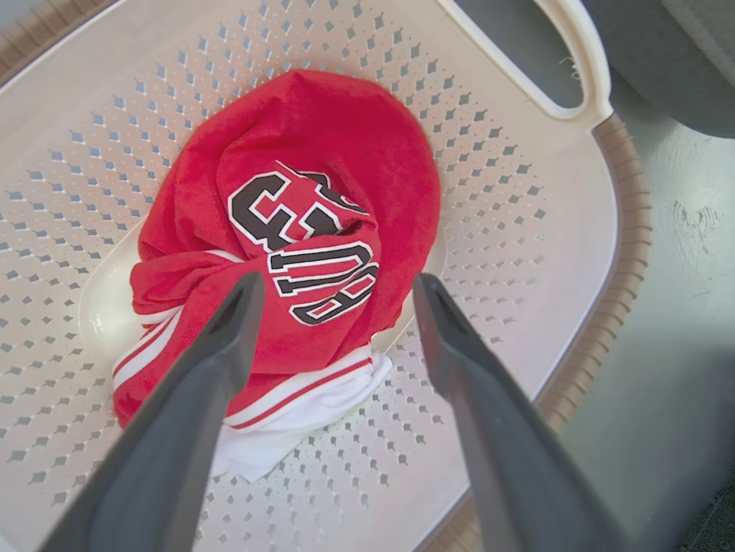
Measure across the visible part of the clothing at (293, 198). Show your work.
Actual span ~ 21.5 cm
Edge pixels: (247, 432), (319, 73)
Span in the image = sqrt((319 - 247)**2 + (432 - 73)**2) = 366 px
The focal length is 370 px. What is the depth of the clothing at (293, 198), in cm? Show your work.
Distance from the camera = focal length * actual span / span in the image = 370 * 21.5 / 366 = 21.7 cm
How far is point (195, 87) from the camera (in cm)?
20.4
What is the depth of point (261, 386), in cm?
21.9
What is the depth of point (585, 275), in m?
0.147
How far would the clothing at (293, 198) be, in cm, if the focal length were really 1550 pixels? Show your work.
Distance from the camera = focal length * actual span / span in the image = 1550 * 21.5 / 366 = 91.1 cm
